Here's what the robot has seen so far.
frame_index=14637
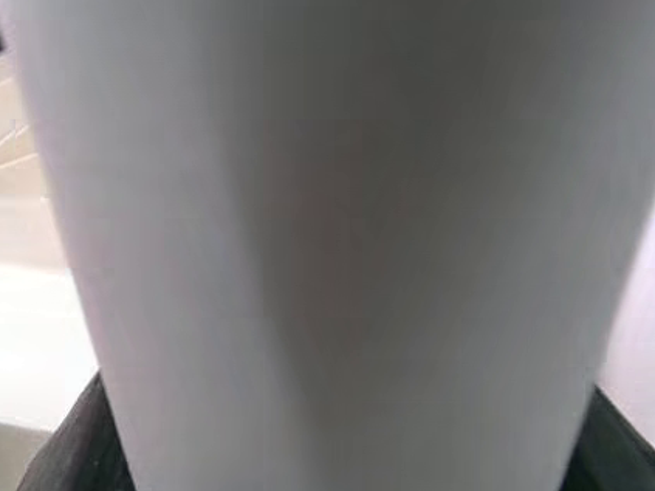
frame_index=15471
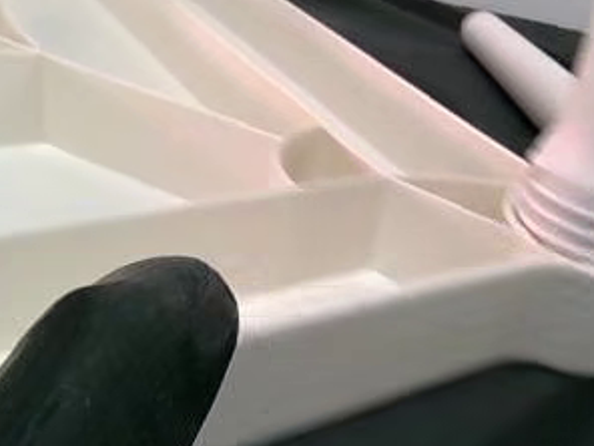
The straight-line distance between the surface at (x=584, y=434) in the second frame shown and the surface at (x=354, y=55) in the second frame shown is 155mm.
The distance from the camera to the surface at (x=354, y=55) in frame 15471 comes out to 290mm.
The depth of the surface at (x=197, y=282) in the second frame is 95mm.
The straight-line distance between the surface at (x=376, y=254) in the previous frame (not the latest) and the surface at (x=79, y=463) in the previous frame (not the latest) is 35mm.
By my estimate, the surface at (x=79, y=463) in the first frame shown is 57mm from the camera.
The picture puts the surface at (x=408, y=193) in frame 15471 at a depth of 224mm.
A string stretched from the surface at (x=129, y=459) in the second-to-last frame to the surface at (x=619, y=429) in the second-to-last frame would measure 48mm.
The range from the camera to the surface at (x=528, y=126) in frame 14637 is 47mm.
